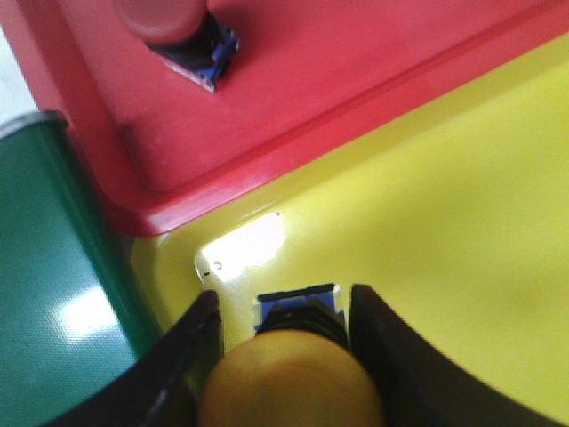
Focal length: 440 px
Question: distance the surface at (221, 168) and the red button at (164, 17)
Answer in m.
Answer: 0.084 m

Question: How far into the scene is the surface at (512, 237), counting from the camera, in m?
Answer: 0.230 m

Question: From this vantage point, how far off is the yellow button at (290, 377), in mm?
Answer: 82 mm

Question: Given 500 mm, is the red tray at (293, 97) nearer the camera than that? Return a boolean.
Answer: true

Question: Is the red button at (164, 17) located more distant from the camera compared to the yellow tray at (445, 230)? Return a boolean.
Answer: false

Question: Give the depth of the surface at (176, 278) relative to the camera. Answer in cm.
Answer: 22.1 cm

